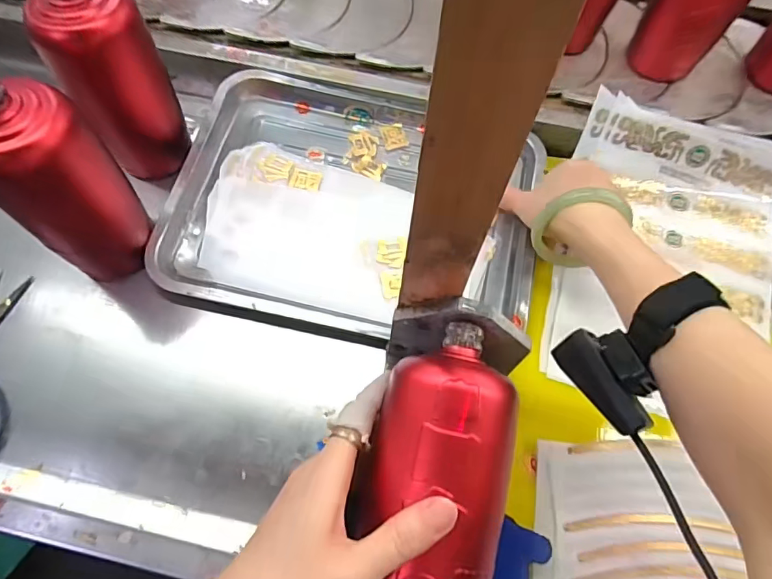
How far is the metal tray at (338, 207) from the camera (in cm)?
46.4
